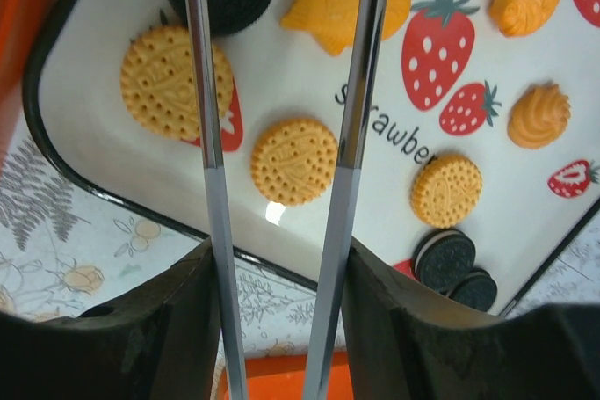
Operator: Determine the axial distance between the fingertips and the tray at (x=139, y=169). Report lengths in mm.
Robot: 48 mm
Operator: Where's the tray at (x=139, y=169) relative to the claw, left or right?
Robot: Left
